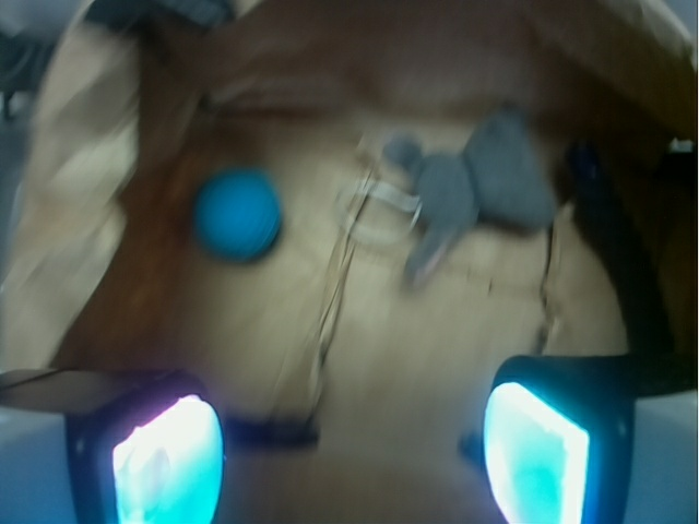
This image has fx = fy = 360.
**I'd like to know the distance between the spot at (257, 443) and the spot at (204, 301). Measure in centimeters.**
That's roughly 8.1 cm.

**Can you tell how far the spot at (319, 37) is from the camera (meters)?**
Looks like 0.155 m.

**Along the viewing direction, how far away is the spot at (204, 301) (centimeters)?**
I'd estimate 19.5 cm.

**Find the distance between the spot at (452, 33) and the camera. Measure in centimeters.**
14.6 cm, roughly.

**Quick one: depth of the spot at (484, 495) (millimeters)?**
Roughly 175 mm from the viewpoint.

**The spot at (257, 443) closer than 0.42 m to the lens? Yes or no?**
Yes

